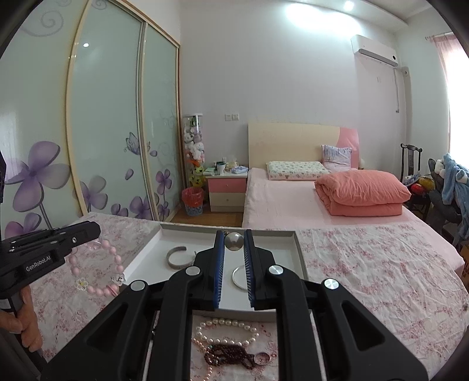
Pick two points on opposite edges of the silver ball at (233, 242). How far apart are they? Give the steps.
True span ≈ 1.4 cm
Edge pixels: (233, 231), (233, 251)
Apparent span = 251 − 231 = 20 px
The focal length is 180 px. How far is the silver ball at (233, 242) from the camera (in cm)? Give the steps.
Distance from the camera = focal length × true span / apparent span = 180 × 1.4 / 20 = 12.6 cm
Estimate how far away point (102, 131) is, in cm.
98.2
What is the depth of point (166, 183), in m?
1.96
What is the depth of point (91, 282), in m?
0.25
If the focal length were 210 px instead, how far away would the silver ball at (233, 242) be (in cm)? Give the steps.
Distance from the camera = focal length × true span / apparent span = 210 × 1.4 / 20 = 14.7 cm
